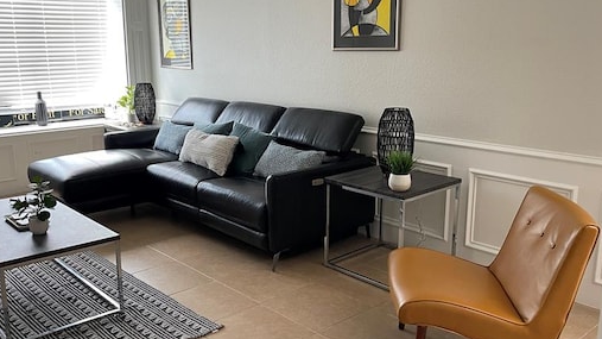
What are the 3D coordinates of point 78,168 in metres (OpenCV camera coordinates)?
(-1.69, -0.01, 4.27)

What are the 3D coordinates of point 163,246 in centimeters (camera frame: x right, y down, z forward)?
(-97, 54, 398)

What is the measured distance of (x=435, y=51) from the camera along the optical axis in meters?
3.58

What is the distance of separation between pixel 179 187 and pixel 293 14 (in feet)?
5.21

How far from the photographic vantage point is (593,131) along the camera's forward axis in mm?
2979

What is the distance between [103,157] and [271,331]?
2434mm

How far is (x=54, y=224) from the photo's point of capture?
3131 millimetres

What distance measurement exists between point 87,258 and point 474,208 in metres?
2.51

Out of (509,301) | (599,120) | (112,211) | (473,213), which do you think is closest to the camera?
(509,301)

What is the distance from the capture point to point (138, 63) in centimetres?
612

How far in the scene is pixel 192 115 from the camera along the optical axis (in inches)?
201

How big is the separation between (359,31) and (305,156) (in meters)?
0.95

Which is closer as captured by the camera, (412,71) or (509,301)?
(509,301)

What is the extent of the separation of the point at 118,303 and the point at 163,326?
394mm

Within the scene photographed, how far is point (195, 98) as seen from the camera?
5.36m

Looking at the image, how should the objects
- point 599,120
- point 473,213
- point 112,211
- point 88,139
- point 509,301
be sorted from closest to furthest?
point 509,301
point 599,120
point 473,213
point 112,211
point 88,139

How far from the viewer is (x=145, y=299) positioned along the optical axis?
10.3ft

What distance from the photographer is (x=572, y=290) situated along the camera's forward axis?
6.94 feet

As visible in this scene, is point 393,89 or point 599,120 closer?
point 599,120

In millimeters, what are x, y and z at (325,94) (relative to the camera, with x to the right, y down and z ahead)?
(186, -563, 4303)

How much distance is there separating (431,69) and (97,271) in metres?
2.45

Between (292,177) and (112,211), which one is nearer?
(292,177)

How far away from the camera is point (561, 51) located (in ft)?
9.97
